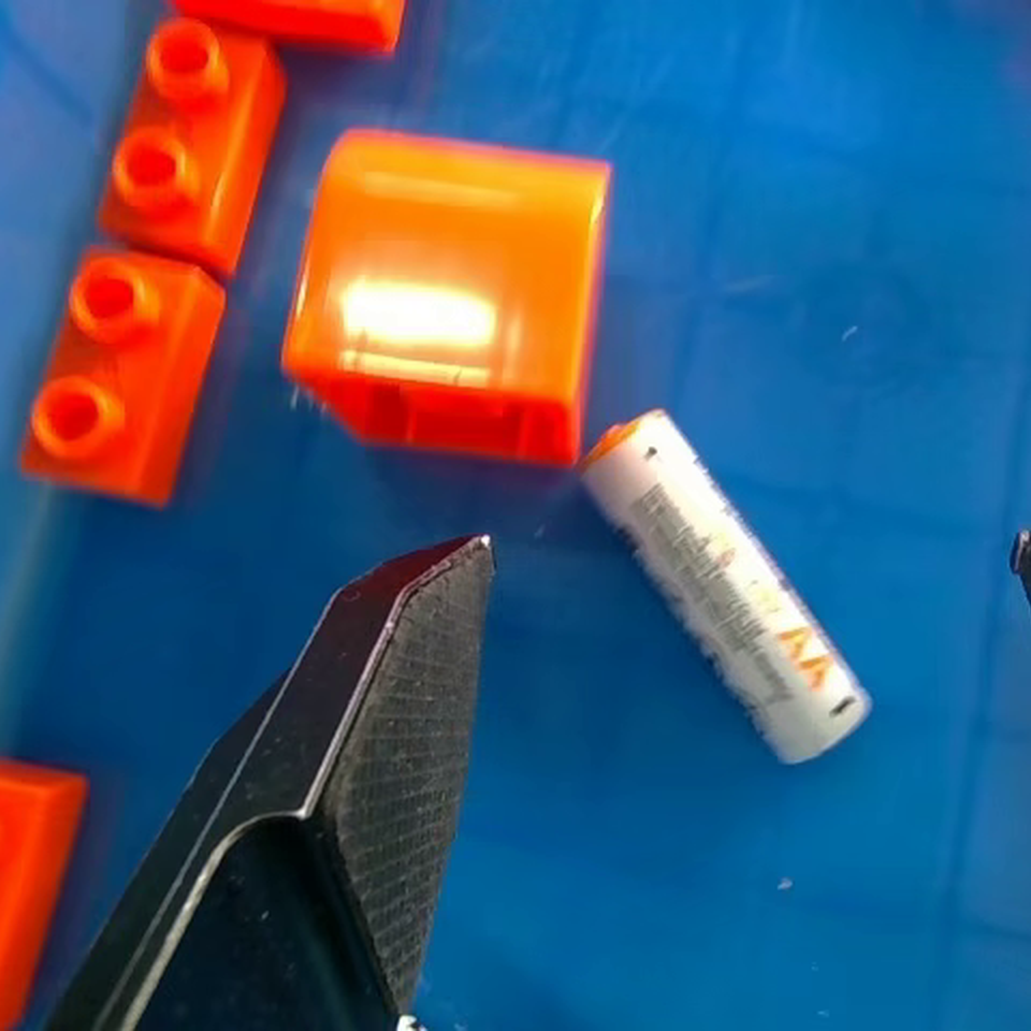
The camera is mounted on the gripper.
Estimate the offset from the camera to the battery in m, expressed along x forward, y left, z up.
[0.122, -0.014, -0.010]
